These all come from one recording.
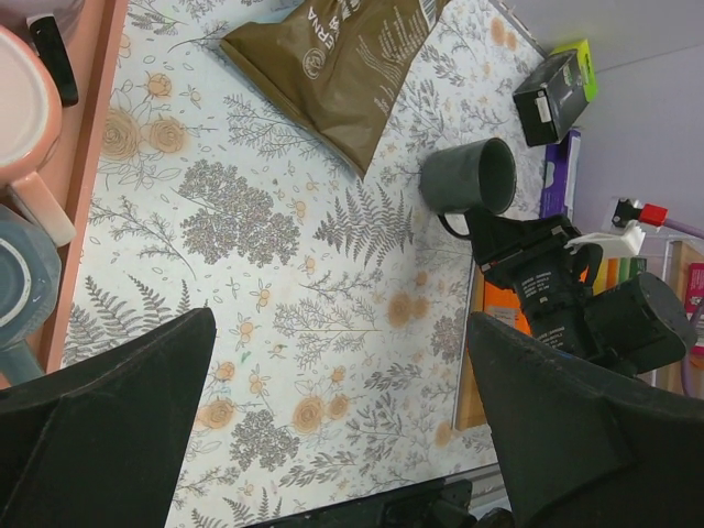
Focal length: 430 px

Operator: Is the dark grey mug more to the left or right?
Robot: Right
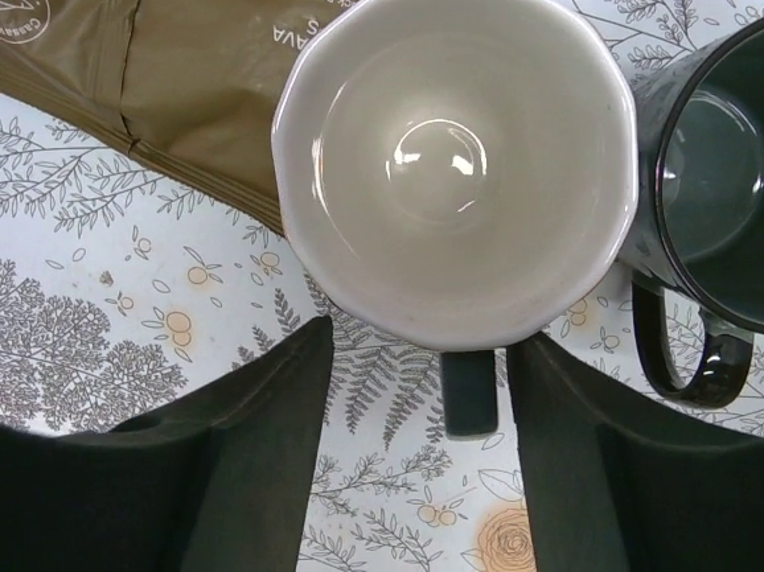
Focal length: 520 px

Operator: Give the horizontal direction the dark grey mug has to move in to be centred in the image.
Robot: Left
